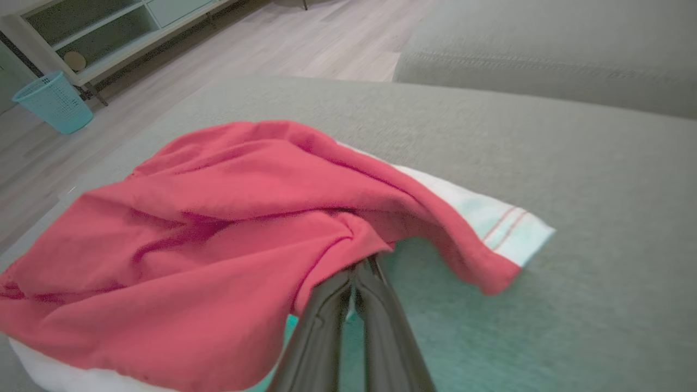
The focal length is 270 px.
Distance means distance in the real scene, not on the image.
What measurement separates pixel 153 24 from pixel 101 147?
84.6cm

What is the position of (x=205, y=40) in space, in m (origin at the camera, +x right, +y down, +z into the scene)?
(-0.966, -1.045, 1.786)

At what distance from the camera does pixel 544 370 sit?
11.4 centimetres

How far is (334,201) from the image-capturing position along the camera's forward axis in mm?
134

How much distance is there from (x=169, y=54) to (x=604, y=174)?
2300 millimetres

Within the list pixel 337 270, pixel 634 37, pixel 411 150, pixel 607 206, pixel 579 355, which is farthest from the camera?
pixel 634 37

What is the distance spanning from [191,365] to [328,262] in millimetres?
70

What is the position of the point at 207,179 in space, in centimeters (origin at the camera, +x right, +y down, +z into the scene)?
(-8.2, -0.9, 15.6)

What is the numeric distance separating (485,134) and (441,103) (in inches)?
2.52

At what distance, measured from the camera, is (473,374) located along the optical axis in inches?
4.68

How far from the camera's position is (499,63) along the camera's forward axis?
1.193ft

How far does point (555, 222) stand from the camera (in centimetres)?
15.6

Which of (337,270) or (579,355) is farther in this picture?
(579,355)

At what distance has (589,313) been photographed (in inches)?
4.84

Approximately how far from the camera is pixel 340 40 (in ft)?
4.38

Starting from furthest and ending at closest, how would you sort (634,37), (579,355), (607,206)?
1. (634,37)
2. (607,206)
3. (579,355)

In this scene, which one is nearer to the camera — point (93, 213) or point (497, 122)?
point (93, 213)

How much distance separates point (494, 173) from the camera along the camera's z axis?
0.19m

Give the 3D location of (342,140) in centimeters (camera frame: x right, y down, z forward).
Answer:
(-0.5, -4.9, 24.6)

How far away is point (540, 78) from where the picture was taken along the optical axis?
34.5cm

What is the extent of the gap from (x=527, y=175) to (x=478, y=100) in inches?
4.17

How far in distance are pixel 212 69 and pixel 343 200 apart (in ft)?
5.43
